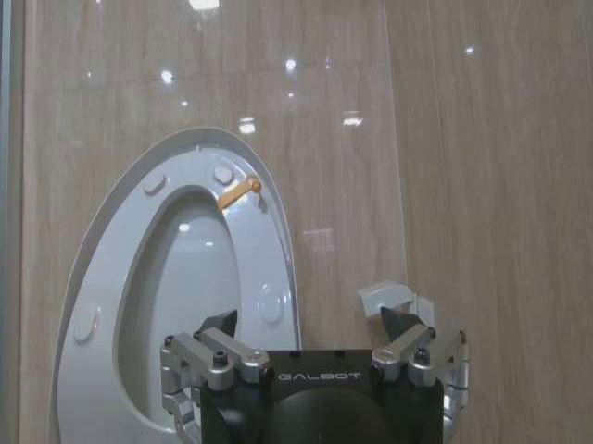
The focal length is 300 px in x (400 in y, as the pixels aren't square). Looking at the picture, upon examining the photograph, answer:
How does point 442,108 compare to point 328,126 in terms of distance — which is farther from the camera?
point 328,126

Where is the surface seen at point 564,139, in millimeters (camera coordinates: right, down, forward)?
(273, -66, 310)

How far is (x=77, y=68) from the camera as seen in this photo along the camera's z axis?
86.3cm

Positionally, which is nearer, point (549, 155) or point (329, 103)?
point (549, 155)

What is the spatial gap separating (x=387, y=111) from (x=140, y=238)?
2.211 feet

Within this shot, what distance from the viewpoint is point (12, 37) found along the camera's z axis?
832mm

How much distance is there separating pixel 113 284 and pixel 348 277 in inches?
21.12

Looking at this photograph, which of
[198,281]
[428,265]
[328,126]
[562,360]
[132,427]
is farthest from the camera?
[328,126]

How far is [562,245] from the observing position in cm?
31.7

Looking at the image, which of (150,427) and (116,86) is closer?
(150,427)

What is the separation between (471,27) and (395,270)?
0.461 meters

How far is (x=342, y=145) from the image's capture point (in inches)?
33.28

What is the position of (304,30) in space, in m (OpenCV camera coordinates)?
(0.012, -0.423, 0.875)

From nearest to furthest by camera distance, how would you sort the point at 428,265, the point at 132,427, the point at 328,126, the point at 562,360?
the point at 562,360, the point at 132,427, the point at 428,265, the point at 328,126

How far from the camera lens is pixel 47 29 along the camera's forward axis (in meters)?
0.876

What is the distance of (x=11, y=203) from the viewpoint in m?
0.800

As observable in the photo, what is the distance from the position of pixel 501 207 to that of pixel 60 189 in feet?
3.363

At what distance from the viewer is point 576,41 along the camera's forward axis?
296mm

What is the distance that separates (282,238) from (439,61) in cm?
39.8

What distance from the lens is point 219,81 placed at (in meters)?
0.861

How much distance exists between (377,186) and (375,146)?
0.282 ft

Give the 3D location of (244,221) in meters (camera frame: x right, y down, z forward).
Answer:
(-0.097, -0.004, 0.519)

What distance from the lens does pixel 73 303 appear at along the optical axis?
19.41 inches
